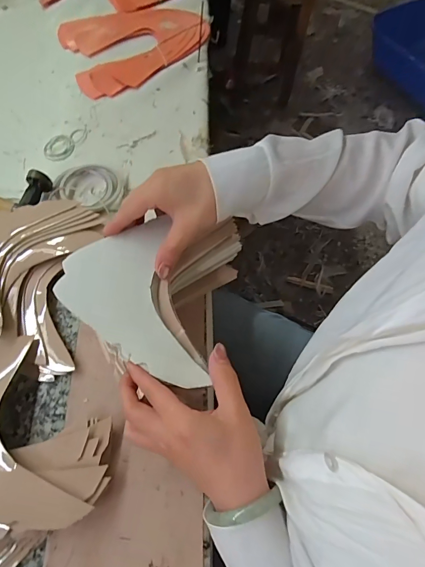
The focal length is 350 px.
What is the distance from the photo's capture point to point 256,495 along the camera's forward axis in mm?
252

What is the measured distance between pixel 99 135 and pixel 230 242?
34.1 cm

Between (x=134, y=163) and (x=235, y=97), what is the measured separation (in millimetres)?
1388

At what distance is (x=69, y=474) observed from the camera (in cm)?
29.0

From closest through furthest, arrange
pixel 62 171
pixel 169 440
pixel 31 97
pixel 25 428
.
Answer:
pixel 169 440 → pixel 25 428 → pixel 62 171 → pixel 31 97

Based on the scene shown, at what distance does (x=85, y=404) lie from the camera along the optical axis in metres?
0.348

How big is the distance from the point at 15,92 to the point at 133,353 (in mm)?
597

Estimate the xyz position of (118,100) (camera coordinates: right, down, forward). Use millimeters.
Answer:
(-170, -307, 634)

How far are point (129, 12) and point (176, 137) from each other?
376mm

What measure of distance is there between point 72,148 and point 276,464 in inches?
21.60

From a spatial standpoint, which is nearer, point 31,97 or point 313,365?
point 313,365

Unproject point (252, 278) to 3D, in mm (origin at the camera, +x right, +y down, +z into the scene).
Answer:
(127, -2, 1302)

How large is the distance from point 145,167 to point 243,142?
1238mm

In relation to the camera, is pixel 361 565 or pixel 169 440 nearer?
pixel 361 565

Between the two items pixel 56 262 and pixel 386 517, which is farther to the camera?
pixel 56 262

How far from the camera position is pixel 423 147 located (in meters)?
0.352

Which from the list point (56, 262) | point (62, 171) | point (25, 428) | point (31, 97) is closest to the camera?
point (25, 428)

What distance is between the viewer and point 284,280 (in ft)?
4.274

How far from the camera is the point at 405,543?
0.175 meters

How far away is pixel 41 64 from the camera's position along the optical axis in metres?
0.684

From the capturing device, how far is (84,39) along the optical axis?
71.7 cm

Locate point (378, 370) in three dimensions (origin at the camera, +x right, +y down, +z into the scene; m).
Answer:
(0.109, 0.062, 0.246)

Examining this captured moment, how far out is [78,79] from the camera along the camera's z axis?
0.666m
